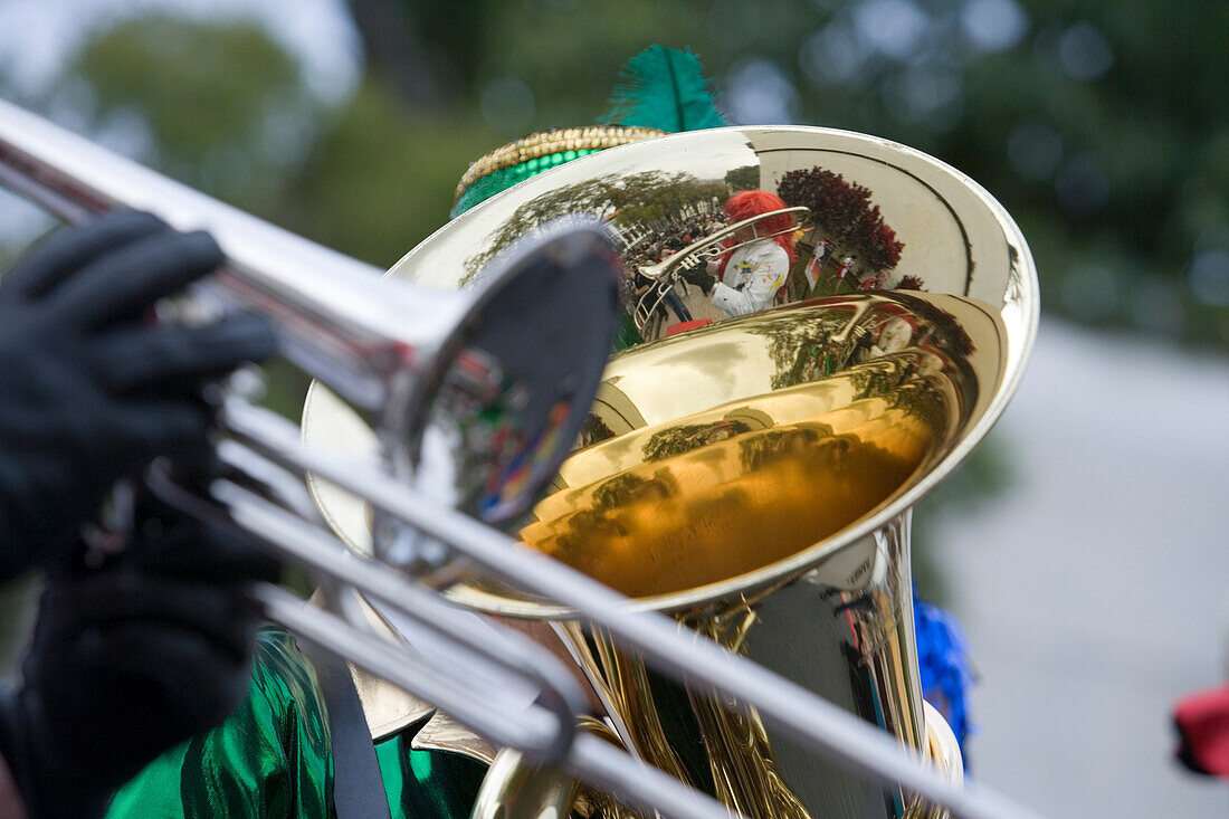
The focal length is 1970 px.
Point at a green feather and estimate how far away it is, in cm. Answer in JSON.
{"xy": [663, 93], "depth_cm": 144.3}
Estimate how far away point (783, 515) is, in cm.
118.9
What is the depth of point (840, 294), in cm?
117.1
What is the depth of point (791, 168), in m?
1.158
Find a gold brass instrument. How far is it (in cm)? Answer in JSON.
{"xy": [758, 456], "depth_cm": 118.9}
